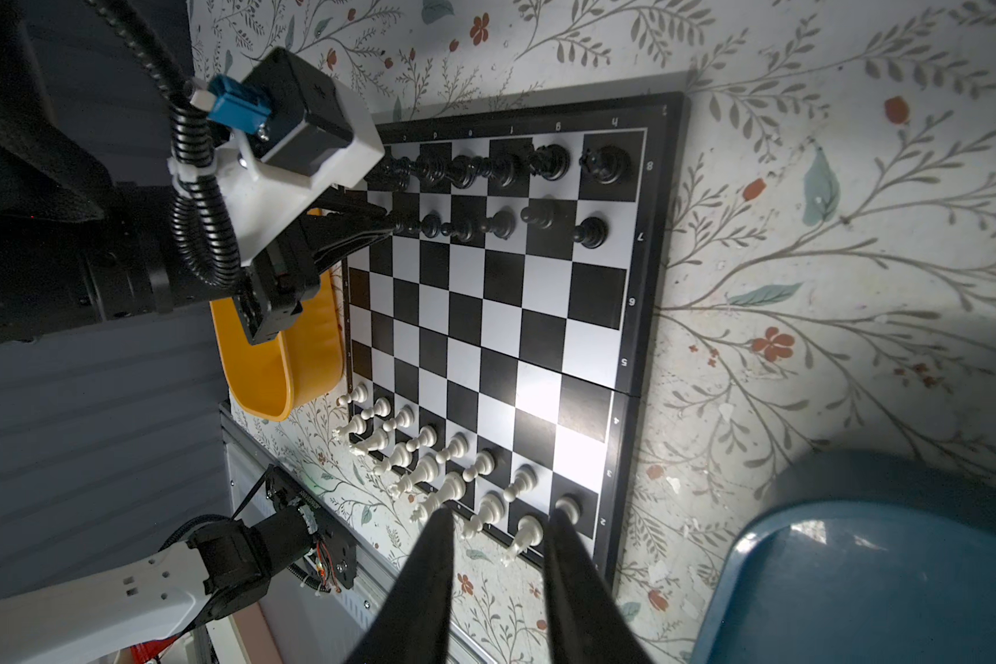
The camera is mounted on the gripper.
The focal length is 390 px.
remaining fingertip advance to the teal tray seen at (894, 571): 4cm
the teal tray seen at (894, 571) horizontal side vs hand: Right
